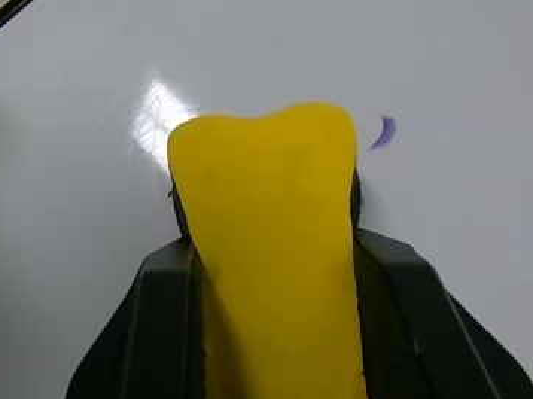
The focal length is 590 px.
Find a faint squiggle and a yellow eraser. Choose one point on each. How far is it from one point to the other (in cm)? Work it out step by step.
Faint squiggle: pixel (152, 113), depth ~ 13.1 cm
Yellow eraser: pixel (271, 232), depth ~ 9.4 cm
Difference across the image ~ 3.3 cm
Depth difference = 13.1 - 9.4 = 3.7 cm
Total distance = sqrt(difference across the image**2 + depth difference**2) = sqrt(3.3**2 + 3.7**2) = 5.0 cm
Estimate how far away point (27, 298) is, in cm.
12.0
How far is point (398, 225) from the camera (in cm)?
11.4
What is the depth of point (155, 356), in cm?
6.7
